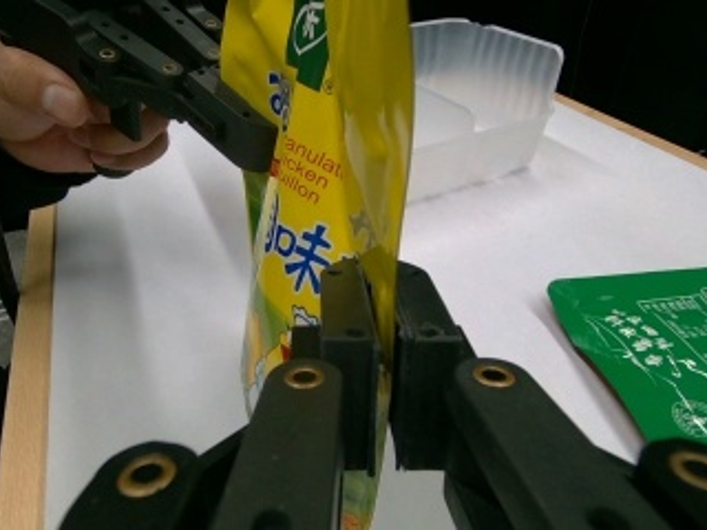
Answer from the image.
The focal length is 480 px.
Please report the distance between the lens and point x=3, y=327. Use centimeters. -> 116.6cm.
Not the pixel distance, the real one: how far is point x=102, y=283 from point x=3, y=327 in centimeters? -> 114.5cm.
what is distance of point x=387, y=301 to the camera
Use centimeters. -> 8.8cm.
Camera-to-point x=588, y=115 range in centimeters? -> 54.4cm.
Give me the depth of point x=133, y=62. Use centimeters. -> 17.5cm.
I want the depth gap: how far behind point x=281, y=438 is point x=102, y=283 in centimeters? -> 23.8cm.
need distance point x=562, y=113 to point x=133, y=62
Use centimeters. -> 45.7cm.
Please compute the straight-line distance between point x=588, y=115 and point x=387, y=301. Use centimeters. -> 55.0cm.
